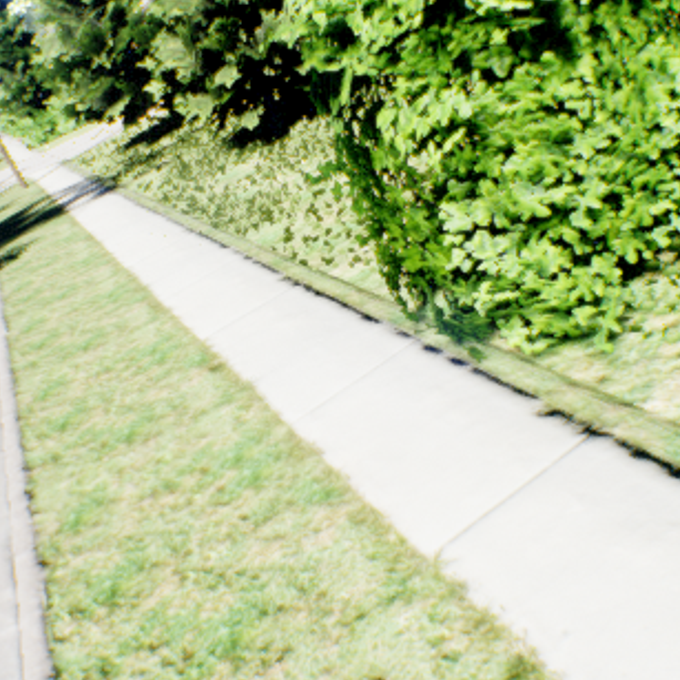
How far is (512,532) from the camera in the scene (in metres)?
3.63

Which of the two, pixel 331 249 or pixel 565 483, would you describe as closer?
pixel 565 483

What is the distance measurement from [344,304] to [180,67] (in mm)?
9610

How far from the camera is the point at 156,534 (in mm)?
4683

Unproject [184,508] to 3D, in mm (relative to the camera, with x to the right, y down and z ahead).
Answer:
(-1050, 1101, 4808)

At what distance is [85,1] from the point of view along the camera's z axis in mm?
19858

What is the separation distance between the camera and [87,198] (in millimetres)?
17610

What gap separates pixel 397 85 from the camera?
3.74 meters

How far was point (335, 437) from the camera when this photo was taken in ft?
15.9

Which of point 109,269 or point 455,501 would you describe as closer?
point 455,501

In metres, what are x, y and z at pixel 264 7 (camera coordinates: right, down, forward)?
(-1.52, -6.66, 13.53)

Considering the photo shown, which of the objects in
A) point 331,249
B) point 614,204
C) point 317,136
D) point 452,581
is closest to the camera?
point 452,581

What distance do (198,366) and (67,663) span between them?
118 inches

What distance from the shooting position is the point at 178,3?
1337 cm

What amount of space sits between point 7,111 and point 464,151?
1884 inches

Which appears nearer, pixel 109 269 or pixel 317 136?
pixel 109 269

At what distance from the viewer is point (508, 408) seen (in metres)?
4.43

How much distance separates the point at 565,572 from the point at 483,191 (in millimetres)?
1968

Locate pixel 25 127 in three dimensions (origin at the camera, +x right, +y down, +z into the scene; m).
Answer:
(-19.62, -13.32, 42.04)

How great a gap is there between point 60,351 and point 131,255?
295cm

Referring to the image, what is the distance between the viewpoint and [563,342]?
16.3 feet

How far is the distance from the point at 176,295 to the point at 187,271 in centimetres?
74

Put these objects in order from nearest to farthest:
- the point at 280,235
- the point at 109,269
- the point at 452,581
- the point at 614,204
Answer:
1. the point at 452,581
2. the point at 614,204
3. the point at 280,235
4. the point at 109,269
